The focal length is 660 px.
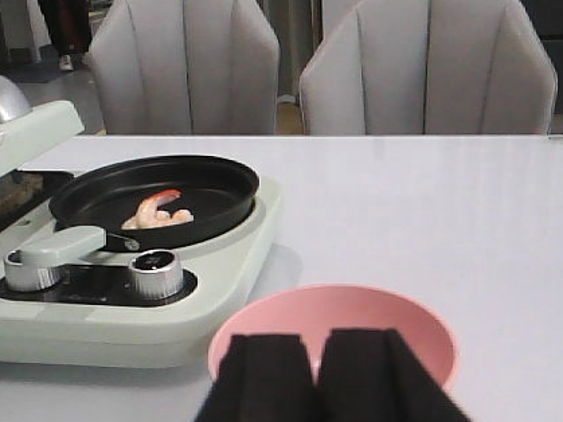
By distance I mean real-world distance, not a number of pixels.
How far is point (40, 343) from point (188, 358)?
0.293 feet

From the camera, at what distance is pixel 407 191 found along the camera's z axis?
0.72 m

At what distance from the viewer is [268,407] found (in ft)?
0.29

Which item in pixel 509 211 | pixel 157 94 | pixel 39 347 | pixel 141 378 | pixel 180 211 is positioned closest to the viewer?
pixel 39 347

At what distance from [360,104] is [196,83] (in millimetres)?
646

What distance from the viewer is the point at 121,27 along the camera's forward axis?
1.73 metres

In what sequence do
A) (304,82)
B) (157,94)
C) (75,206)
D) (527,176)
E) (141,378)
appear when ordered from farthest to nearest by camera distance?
(157,94) → (304,82) → (527,176) → (75,206) → (141,378)

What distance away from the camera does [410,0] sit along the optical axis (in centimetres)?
131.4

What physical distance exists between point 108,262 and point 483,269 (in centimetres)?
29.9

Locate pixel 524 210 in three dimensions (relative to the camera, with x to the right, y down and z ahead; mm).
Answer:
(241, -1, 650)

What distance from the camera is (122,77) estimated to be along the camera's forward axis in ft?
5.68

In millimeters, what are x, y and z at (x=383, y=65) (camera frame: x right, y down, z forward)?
(205, -292, 1316)

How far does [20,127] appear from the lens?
0.52 m

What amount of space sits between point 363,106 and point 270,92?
0.45m

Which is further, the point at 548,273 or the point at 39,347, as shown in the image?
the point at 548,273

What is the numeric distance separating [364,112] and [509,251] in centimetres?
79.7

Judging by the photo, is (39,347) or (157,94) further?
(157,94)

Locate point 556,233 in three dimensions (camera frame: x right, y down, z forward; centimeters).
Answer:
(25.2, 2.0, 60.2)

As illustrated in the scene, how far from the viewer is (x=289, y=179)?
766 millimetres

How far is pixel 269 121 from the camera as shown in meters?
1.75

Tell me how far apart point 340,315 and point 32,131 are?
0.29 m

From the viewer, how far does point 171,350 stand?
0.40 metres

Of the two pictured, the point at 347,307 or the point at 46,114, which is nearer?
the point at 347,307
